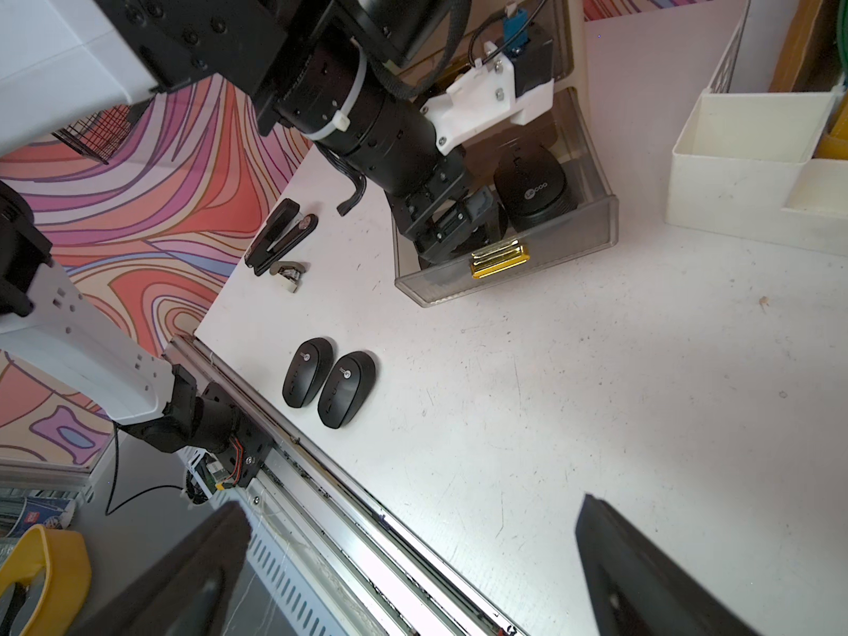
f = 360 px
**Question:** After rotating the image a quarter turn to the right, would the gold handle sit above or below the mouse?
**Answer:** Below.

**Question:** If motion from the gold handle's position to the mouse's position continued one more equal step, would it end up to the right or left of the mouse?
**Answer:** Left.

